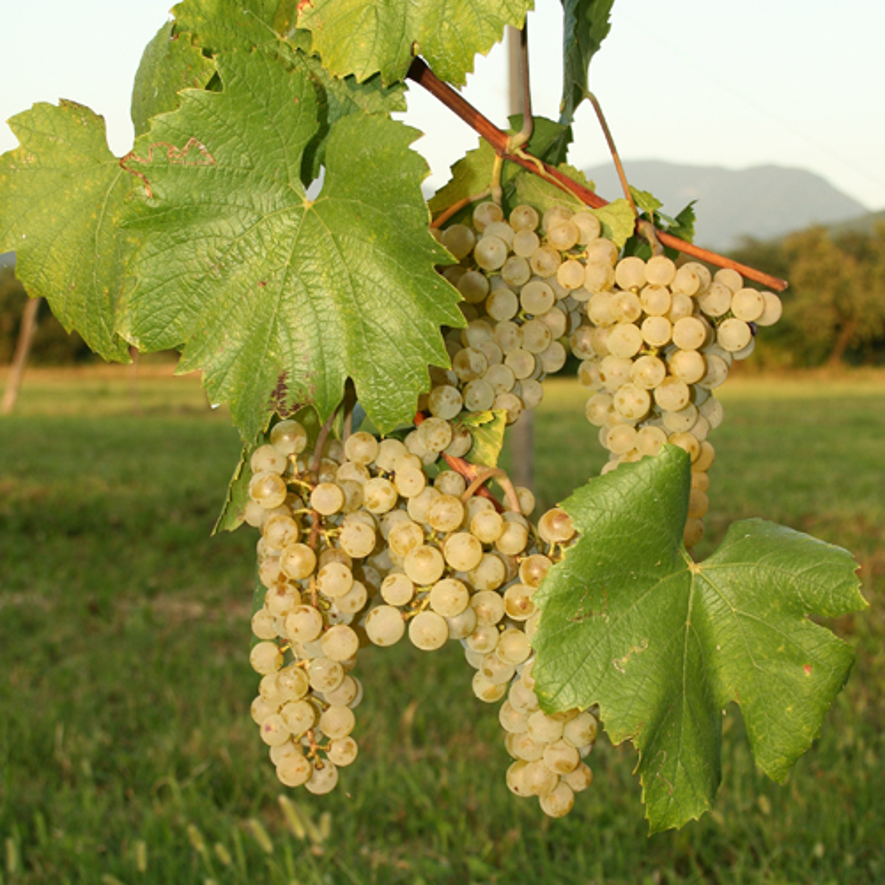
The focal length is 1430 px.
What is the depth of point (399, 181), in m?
0.523
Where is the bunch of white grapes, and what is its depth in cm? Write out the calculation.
Pixel: (392, 592)
Opposite edges: (261, 446), (572, 800)
Size in pixels = sqrt((572 - 261)^2 + (800 - 446)^2) = 471 px
True size ≈ 19.4 cm
Depth = focal length * true size / size in pixels = 1430 * 19.4 / 471 = 58.9 cm
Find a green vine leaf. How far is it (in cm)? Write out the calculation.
Pixel: (285, 252)
Opposite edges: (186, 92), (395, 425)
Size in pixels = sqrt((395 - 186)^2 + (425 - 92)^2) = 393 px
True size ≈ 14.8 cm
Depth = focal length * true size / size in pixels = 1430 * 14.8 / 393 = 53.9 cm
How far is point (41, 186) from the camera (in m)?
0.623
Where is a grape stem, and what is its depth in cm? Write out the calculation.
Pixel: (560, 176)
Opposite edges: (407, 76), (783, 289)
Size in pixels = sqrt((783 - 407)^2 + (289 - 76)^2) = 432 px
True size ≈ 17.1 cm
Depth = focal length * true size / size in pixels = 1430 * 17.1 / 432 = 56.6 cm
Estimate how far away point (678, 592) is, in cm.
56.0
